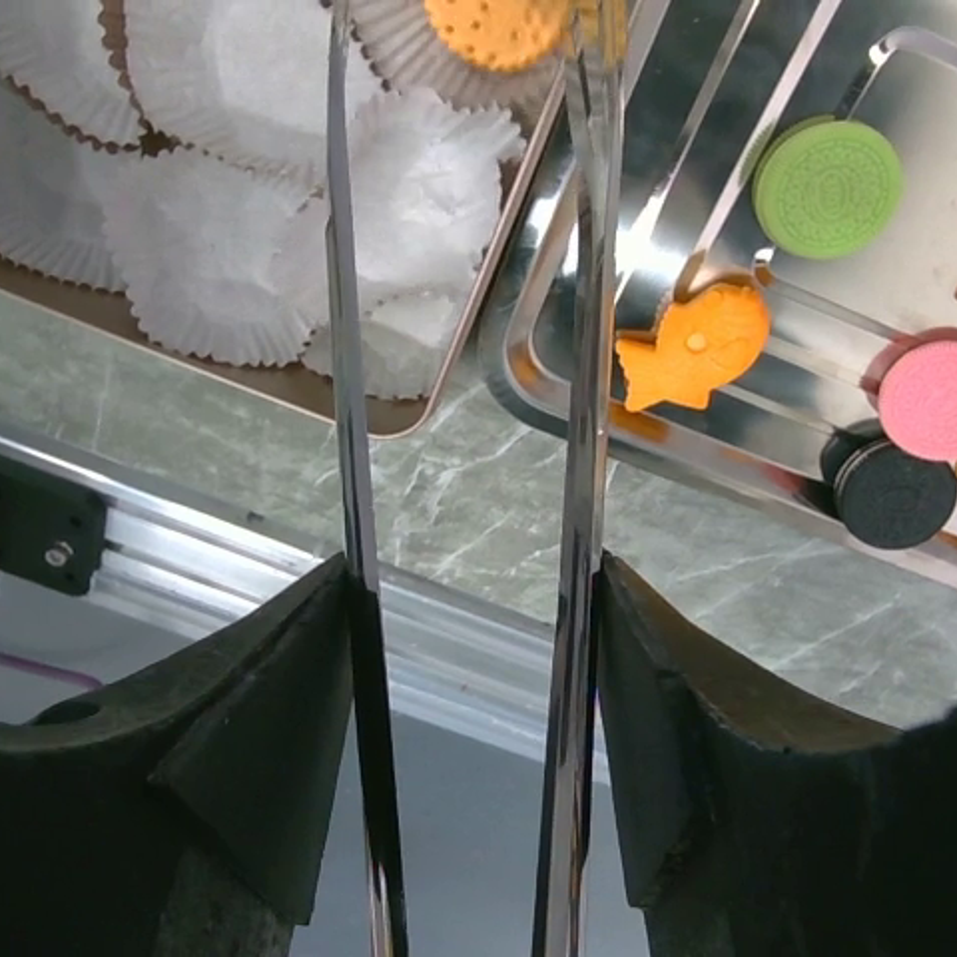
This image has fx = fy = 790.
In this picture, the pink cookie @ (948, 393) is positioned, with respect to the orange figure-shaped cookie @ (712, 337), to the right.
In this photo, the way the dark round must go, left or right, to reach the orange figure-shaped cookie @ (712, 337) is left.
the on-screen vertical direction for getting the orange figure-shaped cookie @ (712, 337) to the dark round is down
